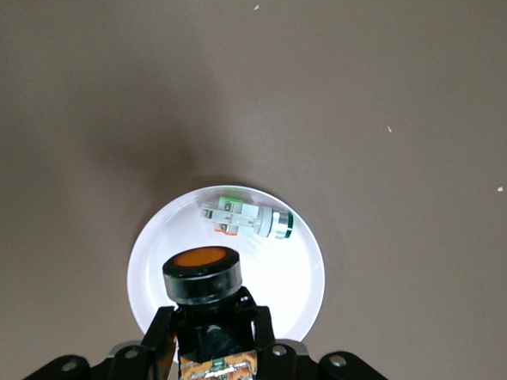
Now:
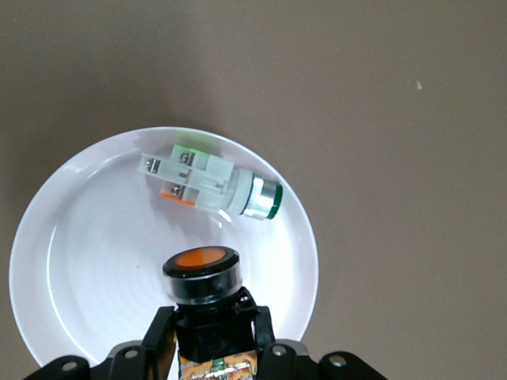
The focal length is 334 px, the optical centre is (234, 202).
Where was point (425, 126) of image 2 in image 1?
[398, 158]
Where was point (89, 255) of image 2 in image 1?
hidden
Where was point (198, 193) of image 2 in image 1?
[238, 228]
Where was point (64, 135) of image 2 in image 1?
[148, 196]
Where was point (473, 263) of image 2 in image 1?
[450, 254]
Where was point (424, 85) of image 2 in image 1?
[394, 128]
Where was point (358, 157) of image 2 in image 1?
[349, 187]
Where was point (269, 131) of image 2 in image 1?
[282, 177]
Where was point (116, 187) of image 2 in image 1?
[184, 227]
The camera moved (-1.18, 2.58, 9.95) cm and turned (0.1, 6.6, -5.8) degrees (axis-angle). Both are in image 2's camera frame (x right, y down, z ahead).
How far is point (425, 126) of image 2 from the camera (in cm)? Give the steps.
Match in image 1: (398, 158)
Lens distortion: small
Without the rotation = (398, 158) rotated by (-0.1, -6.6, 5.8) degrees = (356, 175)
Shift in x = 356 - 425 = -69 px
Pixels from centre = 356 - 234 = 122 px
Depth = (focal length * move right - pixels from centre * move ahead) / shift = (334 * (-1.18) - 122 * 9.95) / (-69) = (-394.12 - 1213.9) / (-69) = -1608.02 / (-69) = 23.3 cm
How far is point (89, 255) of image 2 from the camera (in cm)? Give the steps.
Match in image 1: hidden, so can't triangulate
Estimated depth ≈ 20.7 cm
